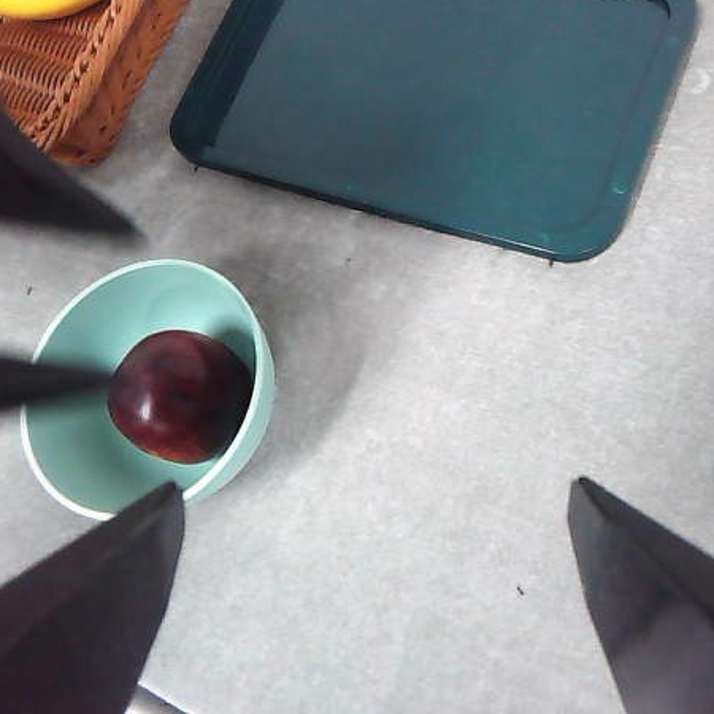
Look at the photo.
The axial distance from the jaws to the bowl seen at (70, 430) is 18.2 centimetres.
Counting only the direction the gripper points, the dark teal tray seen at (443, 95) is ahead of the jaw tips by 30.6 centimetres.
For alignment with the dark teal tray seen at (443, 95), the direction of travel is right.
